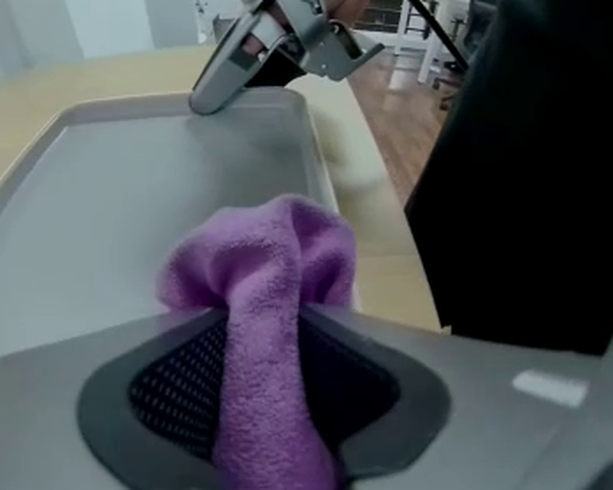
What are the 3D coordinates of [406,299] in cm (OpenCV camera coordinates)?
(6.1, 3.4, 16.4)

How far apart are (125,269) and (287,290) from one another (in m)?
0.099

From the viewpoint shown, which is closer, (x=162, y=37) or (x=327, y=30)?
(x=327, y=30)

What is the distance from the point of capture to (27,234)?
0.422 feet

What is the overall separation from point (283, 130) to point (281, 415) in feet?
0.651

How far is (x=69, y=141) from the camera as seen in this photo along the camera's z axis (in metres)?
0.178

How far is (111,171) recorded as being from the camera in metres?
0.168

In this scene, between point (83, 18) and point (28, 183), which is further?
point (83, 18)

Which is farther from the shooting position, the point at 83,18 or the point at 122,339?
the point at 83,18

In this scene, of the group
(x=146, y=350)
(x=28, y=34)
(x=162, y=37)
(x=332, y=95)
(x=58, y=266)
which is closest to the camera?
(x=146, y=350)

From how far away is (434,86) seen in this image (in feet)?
6.723

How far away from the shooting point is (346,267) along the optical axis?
0.416 feet

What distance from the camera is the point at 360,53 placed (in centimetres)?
19.4

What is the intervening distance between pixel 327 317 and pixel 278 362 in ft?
0.078

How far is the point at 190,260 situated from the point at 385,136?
175.7 cm

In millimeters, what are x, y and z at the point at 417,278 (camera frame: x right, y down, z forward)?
(71, 23, 172)

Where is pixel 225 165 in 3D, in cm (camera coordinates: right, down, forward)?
(-6.0, -5.8, 18.3)

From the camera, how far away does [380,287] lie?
16.6 centimetres

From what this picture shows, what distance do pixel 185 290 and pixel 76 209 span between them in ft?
0.400

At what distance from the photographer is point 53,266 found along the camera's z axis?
12.4cm

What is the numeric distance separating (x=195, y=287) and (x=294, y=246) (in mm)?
47

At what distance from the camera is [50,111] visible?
22.6 centimetres

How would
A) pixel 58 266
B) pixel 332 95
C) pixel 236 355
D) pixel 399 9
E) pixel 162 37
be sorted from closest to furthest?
pixel 236 355
pixel 58 266
pixel 332 95
pixel 162 37
pixel 399 9
